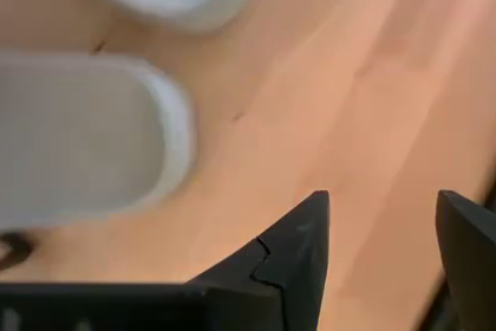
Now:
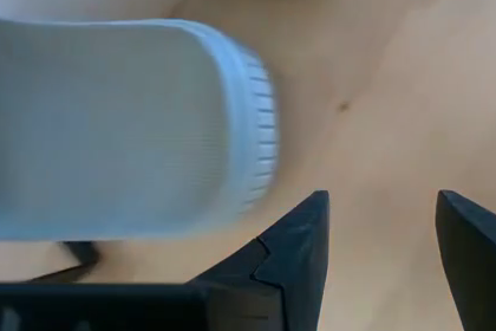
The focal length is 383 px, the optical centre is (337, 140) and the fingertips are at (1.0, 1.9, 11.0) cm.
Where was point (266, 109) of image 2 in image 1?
[186, 123]
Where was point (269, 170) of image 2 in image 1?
[186, 166]
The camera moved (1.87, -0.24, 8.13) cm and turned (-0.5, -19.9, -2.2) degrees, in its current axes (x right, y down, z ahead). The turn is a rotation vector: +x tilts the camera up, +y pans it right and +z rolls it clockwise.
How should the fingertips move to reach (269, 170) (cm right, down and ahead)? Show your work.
In image 1: (186, 166)
Lens distortion: small
Without the rotation = (186, 166) rotated by (0.5, 19.9, 2.2) degrees = (325, 158)
Shift in x = 325 - 269 = 56 px
Pixels from centre = 325 - 337 = -12 px
Depth = (focal length * move right - pixels from centre * move ahead) / shift = (383 * 1.87 - (-12) * 8.13) / 56 = (716.21 - (-97.56)) / 56 = 813.77 / 56 = 14.5 cm
Right of the camera = (x - centre x) * depth / focal length = (269 - 337) * 14.5 / 383 = -2.6 cm
Down from the camera = (y - centre y) * depth / focal length = (170 - 140) * 14.5 / 383 = 1.1 cm
Offset = (right, down, depth) - fingertips = (-2.6, 1.1, 14.5) - (1.0, 1.9, 11.0) = (-3.6, -0.8, 3.5) cm
Would the fingertips close on that exact spot? no
